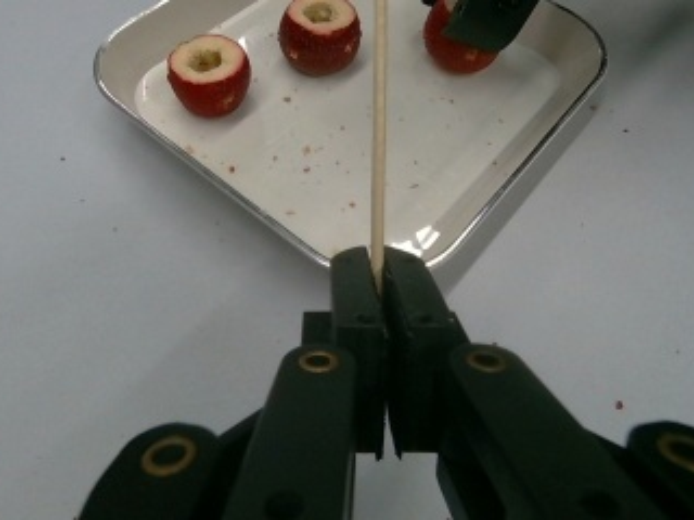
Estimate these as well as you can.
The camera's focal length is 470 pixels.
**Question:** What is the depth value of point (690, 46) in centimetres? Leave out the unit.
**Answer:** 21.1

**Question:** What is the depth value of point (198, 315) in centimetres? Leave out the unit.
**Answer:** 13.9

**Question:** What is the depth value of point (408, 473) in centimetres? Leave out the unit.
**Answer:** 12.2

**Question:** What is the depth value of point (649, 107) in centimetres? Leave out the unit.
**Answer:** 19.2

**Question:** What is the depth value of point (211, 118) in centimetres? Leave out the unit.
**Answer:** 17.3

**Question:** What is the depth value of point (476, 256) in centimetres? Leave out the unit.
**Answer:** 15.4

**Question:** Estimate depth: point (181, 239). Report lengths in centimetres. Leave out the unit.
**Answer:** 15.1

